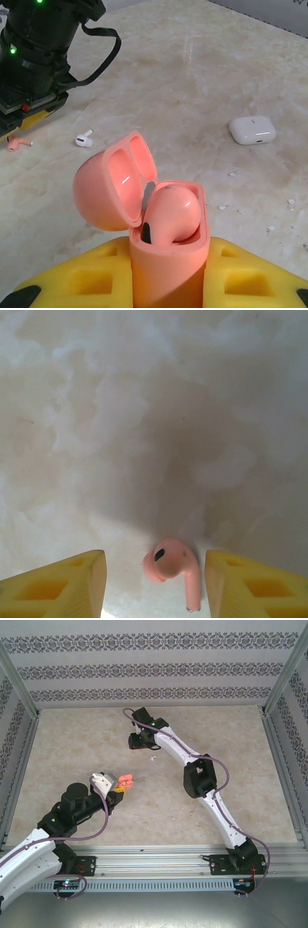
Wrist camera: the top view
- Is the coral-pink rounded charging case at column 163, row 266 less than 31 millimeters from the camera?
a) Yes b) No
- b
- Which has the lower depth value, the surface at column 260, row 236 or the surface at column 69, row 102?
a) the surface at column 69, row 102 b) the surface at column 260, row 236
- b
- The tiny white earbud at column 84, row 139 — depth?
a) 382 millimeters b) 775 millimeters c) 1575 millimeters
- a
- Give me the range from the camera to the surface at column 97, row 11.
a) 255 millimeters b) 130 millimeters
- a
